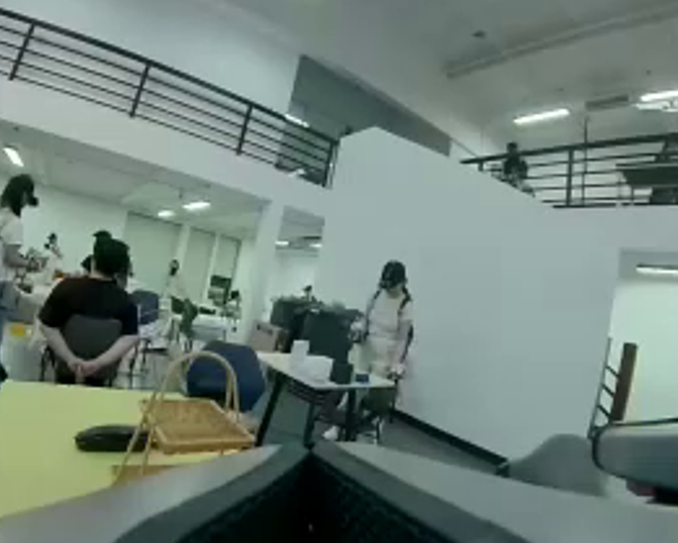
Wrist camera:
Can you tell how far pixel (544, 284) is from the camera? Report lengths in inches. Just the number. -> 132.4
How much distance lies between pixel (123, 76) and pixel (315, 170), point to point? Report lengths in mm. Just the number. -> 2983
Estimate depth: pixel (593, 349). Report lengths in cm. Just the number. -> 297.5
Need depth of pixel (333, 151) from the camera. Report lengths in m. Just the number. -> 5.993
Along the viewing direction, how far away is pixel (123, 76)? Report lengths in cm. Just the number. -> 398.6
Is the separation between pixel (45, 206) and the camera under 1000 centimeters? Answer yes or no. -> Yes
